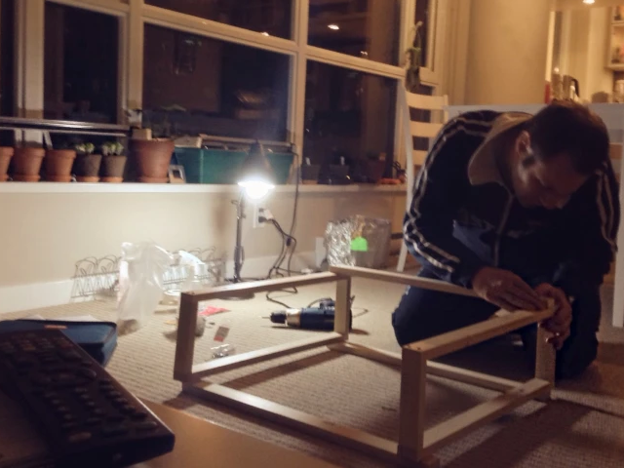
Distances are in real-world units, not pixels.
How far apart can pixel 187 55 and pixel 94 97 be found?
1.57ft

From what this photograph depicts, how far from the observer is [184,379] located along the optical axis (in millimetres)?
1363

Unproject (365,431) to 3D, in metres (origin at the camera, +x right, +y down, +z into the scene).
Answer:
(0.10, 0.36, 1.22)

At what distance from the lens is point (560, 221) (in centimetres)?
156

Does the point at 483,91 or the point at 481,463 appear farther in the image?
the point at 483,91

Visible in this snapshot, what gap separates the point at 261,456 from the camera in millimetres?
397

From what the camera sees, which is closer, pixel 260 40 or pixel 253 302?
pixel 253 302

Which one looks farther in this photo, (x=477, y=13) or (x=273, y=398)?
(x=477, y=13)

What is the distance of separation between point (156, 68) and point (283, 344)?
1.42 metres

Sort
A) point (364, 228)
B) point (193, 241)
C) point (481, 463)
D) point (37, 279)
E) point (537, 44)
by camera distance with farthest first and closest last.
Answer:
point (537, 44) > point (364, 228) > point (193, 241) > point (37, 279) > point (481, 463)

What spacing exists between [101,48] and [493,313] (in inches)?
66.1

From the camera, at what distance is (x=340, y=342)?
5.87 feet

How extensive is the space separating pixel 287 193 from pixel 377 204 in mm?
756

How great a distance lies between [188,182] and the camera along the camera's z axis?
267 cm

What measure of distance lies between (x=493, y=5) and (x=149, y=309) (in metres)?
2.98

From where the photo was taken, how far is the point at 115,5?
2413 millimetres

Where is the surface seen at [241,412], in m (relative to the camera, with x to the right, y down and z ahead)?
(-0.13, 0.33, 1.27)

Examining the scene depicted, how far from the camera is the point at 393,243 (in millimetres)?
3706

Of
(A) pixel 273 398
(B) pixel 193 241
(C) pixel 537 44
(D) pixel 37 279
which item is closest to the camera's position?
(A) pixel 273 398

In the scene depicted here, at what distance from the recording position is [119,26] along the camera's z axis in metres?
2.47

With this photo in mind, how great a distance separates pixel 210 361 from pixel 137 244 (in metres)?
0.72

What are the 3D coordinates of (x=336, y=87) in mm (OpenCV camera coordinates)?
(135, -793, 3637)

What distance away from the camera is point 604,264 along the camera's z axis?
1523mm
